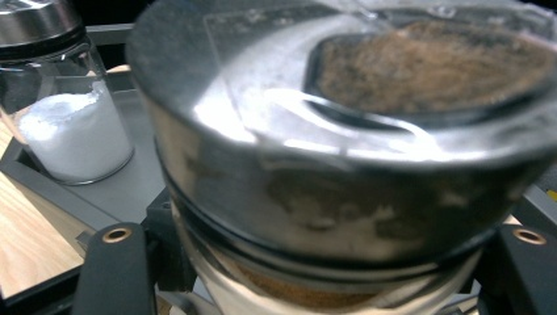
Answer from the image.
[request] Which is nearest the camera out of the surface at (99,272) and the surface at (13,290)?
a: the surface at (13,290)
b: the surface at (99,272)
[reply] b
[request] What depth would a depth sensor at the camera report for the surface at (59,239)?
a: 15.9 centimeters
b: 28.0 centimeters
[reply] b
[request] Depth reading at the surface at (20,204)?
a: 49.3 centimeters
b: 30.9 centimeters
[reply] b
